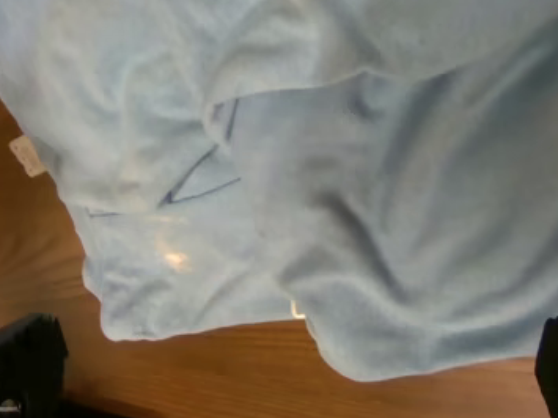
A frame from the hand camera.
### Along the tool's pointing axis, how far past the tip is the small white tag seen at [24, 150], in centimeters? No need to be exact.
23 centimeters

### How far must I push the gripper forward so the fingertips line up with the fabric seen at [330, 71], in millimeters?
106 millimeters

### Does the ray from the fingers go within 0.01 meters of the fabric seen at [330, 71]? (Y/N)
N

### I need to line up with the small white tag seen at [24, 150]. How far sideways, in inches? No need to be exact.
7 inches to the left

